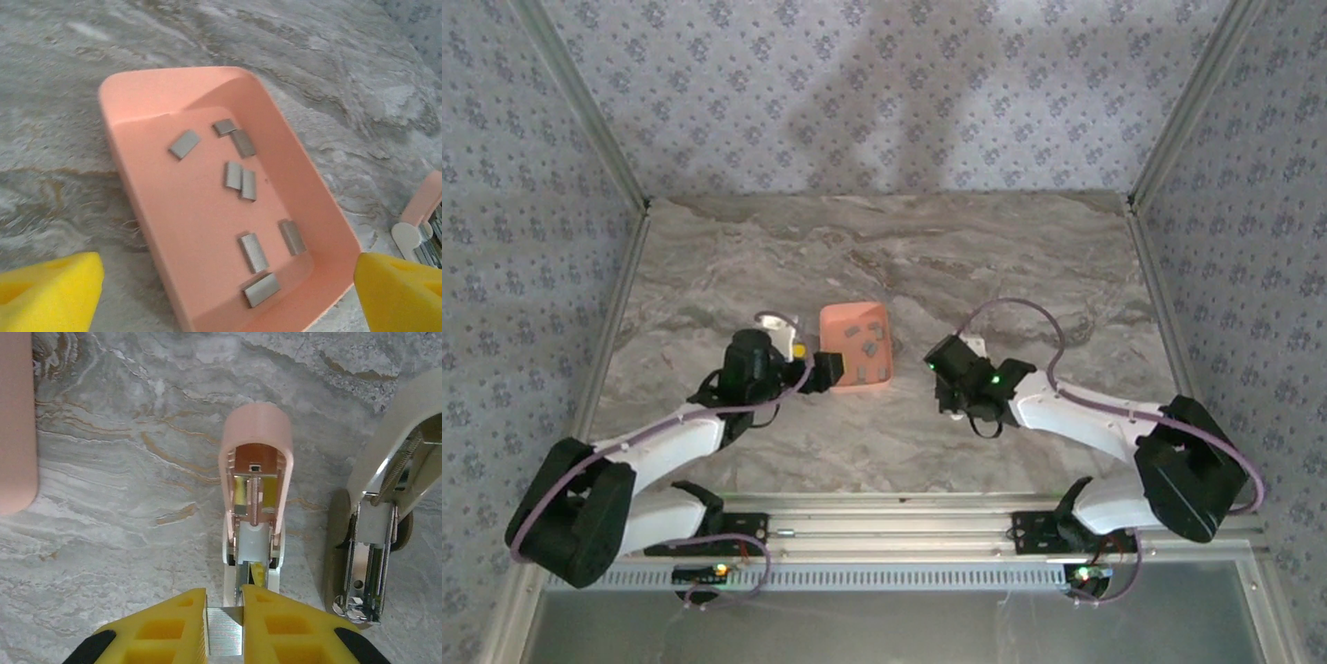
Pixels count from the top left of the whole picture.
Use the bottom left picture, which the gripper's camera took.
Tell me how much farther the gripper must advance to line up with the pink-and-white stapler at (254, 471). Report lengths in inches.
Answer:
About 0.4 inches
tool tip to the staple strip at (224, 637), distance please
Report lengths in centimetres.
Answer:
About 1.2 centimetres
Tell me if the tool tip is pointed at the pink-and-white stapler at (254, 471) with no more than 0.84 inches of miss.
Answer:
No
